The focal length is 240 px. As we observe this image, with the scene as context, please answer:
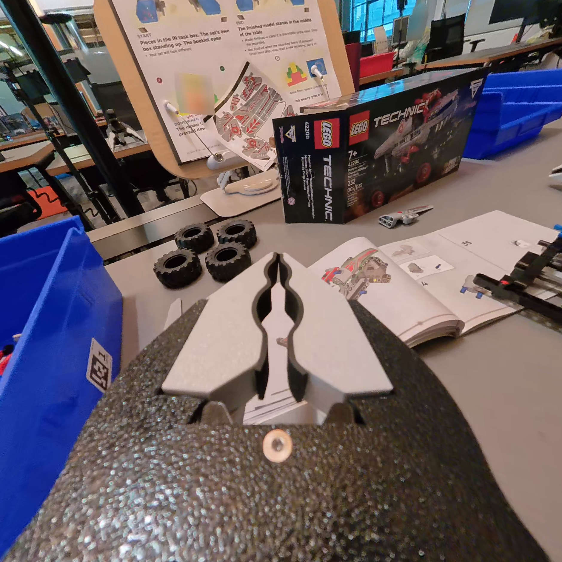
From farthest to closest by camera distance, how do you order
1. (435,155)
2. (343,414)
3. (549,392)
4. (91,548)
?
(435,155) → (549,392) → (343,414) → (91,548)

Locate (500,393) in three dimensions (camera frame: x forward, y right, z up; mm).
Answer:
(159, 145, -74)

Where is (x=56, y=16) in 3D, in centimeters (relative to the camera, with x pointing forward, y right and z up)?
(326.4, -306.8, 361.2)

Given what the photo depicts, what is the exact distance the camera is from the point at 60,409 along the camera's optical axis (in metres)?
0.13

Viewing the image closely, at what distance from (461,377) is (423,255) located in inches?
5.45

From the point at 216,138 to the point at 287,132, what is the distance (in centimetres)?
10.5

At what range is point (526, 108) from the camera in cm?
49.4

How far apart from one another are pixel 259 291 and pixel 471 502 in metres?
0.08

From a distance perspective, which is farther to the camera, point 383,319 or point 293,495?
point 383,319

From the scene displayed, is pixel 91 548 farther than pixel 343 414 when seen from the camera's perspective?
No

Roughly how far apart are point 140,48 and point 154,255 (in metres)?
0.26

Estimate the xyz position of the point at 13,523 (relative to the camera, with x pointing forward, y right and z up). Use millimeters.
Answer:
(87, -97, -88)

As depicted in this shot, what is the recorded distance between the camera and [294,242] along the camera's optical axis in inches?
13.21

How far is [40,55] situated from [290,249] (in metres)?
0.66

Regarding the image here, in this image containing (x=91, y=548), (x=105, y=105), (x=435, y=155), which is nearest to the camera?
(x=91, y=548)

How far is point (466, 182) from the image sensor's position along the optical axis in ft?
1.28

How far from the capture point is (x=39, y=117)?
3.373 ft

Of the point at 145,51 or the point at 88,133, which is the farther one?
the point at 88,133

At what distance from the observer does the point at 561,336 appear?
0.18 meters

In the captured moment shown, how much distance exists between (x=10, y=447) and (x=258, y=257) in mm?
259

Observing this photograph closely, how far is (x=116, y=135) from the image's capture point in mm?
1288

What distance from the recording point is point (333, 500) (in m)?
0.04

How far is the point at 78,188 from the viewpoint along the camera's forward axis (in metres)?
2.91
